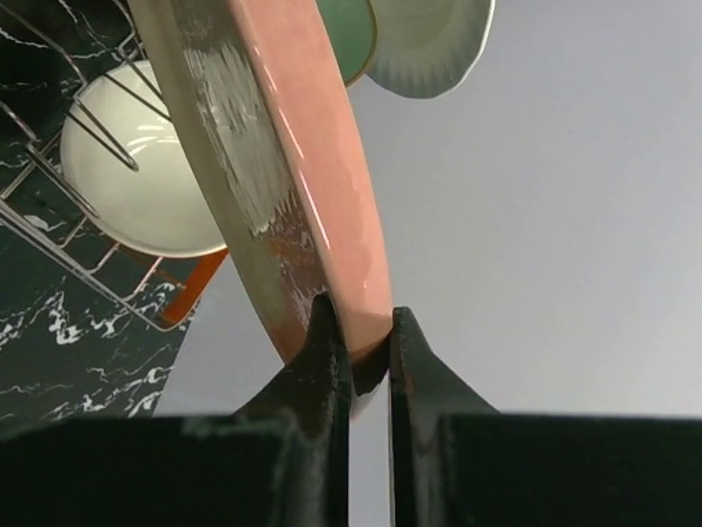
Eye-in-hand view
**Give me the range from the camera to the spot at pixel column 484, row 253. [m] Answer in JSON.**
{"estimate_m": 0.551}

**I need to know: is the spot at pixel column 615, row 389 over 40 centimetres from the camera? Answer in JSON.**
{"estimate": true}

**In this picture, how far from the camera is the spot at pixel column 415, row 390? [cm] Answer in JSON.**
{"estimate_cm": 8.5}

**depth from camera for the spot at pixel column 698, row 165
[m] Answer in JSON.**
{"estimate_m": 0.491}

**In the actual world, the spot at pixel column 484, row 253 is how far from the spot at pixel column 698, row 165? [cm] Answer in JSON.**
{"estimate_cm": 21.9}

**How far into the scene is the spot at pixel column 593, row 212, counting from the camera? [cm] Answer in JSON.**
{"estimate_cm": 52.0}

